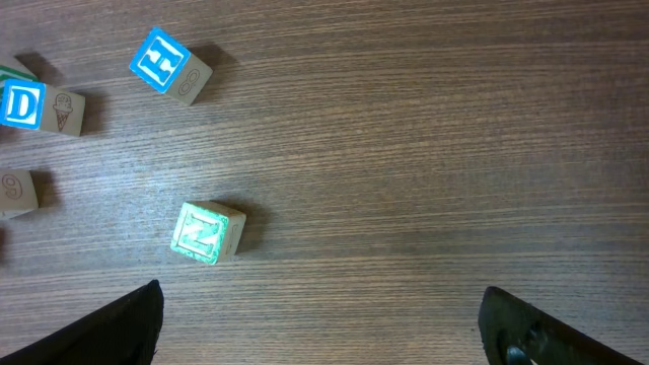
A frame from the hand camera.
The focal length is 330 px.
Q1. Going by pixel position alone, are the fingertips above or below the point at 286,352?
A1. The fingertips appear above the point at 286,352 in the picture.

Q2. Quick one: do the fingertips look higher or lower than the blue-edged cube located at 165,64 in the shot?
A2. In the shot, the fingertips appear lower than the blue-edged cube located at 165,64.

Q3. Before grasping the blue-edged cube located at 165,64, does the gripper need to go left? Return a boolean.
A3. True

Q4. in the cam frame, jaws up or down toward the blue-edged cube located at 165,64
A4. Nudge it up.

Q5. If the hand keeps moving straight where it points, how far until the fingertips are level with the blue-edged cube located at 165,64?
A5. Looks like 0.131m.

